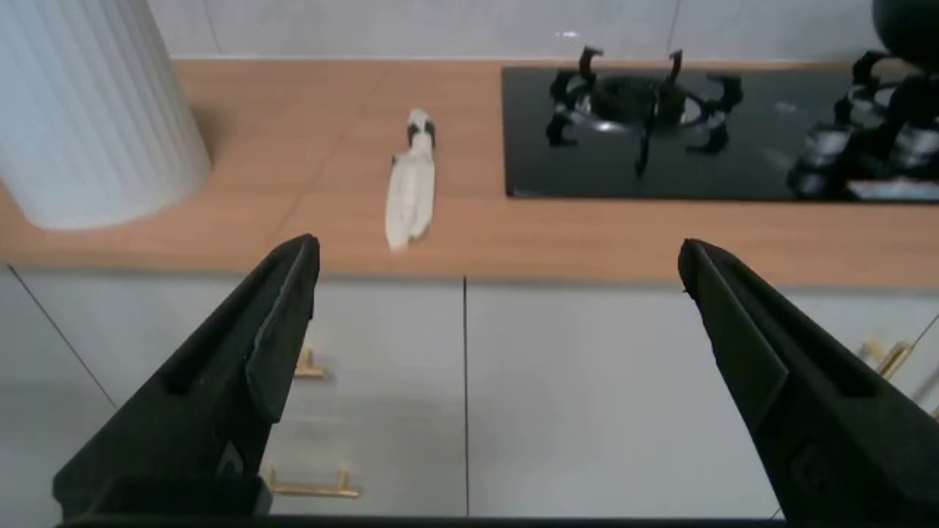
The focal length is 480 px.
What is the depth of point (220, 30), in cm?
84.7
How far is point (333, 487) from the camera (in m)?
0.674
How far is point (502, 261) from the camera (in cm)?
39.4
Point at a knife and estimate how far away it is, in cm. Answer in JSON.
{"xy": [411, 185], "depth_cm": 42.9}
